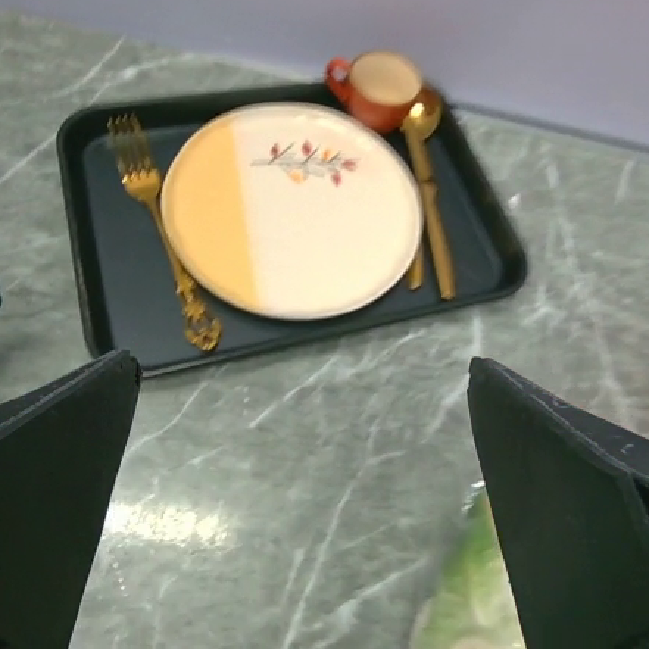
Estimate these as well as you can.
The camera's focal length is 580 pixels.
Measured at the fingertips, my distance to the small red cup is 39.9 cm.
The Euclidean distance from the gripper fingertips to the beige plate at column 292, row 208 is 33.5 cm.
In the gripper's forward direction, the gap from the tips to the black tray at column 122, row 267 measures 20.9 cm.
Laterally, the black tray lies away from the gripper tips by 14.8 cm to the left.
